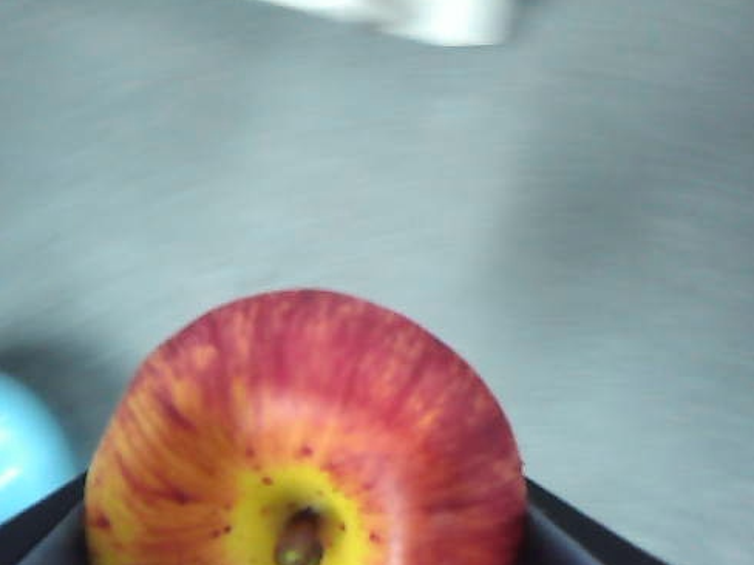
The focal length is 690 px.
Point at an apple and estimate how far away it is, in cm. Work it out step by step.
Position in the image: (303, 499)
Endpoints: (87, 503), (523, 498)
Size in pixels = √((523 − 87)² + (503 − 498)²) = 436 px
True size ≈ 6.6 cm
Depth = focal length × true size / size in pixels = 690 × 6.6 / 436 = 10.4 cm
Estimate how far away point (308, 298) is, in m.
0.105
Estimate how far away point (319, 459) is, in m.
0.095
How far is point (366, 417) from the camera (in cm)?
9.5
